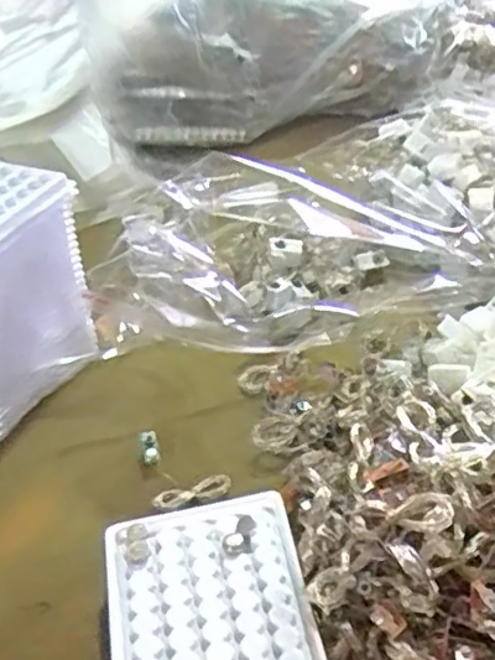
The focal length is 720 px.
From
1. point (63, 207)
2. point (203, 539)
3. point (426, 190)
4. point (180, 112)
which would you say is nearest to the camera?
point (203, 539)

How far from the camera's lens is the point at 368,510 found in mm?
346

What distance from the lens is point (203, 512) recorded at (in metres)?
0.389

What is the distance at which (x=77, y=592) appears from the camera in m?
0.393

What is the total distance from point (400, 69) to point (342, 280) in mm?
349

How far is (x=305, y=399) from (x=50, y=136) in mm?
556

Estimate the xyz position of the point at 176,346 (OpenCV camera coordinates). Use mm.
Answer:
(-51, 12, 520)

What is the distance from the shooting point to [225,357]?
511 millimetres

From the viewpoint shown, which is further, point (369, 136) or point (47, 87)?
point (47, 87)

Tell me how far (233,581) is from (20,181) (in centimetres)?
29.1

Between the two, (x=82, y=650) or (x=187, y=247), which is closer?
(x=82, y=650)

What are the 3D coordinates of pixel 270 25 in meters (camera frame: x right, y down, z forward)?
(0.024, -0.315, 0.754)

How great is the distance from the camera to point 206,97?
763 millimetres

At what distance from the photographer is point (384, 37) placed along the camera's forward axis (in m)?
0.752

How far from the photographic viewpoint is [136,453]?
46.3 centimetres

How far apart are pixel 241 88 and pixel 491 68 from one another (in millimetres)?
316

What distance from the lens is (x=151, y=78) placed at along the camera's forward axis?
76.8 centimetres

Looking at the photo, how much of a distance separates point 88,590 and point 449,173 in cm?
39.2

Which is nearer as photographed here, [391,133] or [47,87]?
[391,133]

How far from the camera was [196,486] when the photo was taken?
43.2 centimetres

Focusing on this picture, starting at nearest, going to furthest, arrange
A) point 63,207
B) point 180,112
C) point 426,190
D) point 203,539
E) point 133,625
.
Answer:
point 133,625
point 203,539
point 63,207
point 426,190
point 180,112

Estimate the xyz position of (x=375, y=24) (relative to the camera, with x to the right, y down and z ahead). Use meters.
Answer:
(0.137, -0.325, 0.765)

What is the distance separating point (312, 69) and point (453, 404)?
480mm
